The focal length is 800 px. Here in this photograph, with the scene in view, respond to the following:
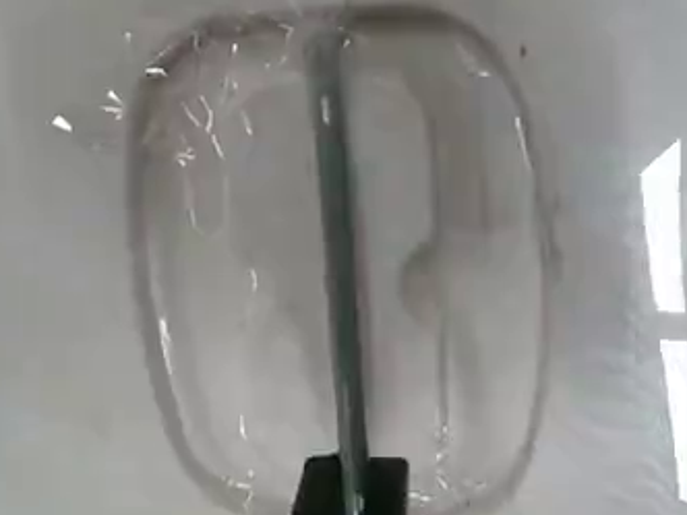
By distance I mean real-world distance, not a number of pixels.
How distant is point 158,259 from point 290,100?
0.176 feet

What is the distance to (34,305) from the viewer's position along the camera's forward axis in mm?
215

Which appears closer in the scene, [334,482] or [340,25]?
[334,482]

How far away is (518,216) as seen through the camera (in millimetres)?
195

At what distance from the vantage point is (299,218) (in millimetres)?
195

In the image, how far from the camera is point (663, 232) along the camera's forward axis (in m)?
0.19

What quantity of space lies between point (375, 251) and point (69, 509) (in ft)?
0.35

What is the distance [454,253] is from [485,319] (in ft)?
0.06

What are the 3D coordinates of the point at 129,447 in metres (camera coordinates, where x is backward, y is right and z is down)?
(-0.217, -0.056, 0.050)

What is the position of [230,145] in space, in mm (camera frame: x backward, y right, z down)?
(-196, -27, -27)

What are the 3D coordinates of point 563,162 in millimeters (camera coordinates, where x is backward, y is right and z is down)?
(-192, 54, -23)

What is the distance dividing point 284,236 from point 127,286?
4.5 cm

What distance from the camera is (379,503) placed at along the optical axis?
130 millimetres

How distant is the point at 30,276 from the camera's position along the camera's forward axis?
214 mm

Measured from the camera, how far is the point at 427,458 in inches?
8.07

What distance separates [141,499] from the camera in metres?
0.22

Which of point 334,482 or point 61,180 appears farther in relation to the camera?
point 61,180

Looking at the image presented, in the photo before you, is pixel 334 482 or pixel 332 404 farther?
pixel 332 404

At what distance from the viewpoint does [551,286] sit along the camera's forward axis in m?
0.20

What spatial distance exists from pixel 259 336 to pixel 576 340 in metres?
0.08

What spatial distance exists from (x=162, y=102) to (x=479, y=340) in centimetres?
9.8
